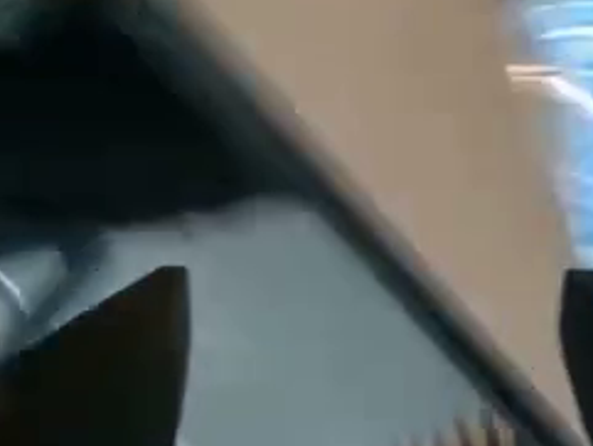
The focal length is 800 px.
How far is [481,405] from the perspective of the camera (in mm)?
254

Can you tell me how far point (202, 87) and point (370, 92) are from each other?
5.1 cm

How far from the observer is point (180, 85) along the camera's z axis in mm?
239

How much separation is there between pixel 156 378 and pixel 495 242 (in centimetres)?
15.7

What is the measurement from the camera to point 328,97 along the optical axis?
0.745 feet

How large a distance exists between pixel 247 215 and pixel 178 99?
4.2cm

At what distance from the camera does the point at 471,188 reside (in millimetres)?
223

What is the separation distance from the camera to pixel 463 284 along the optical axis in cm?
23.8

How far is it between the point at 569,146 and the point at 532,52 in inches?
1.09

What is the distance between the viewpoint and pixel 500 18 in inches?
7.76

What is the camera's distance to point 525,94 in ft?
0.670

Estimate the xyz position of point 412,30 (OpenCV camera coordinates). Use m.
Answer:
(0.031, -0.051, 0.208)

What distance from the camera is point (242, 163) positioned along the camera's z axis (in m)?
0.244

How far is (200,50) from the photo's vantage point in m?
0.233

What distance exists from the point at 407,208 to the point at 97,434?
0.558 ft

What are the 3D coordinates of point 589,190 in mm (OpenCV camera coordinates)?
(77, -9, 207)

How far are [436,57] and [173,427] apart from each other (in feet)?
0.457

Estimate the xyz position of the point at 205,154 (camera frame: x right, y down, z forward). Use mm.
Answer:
(-28, -22, 247)
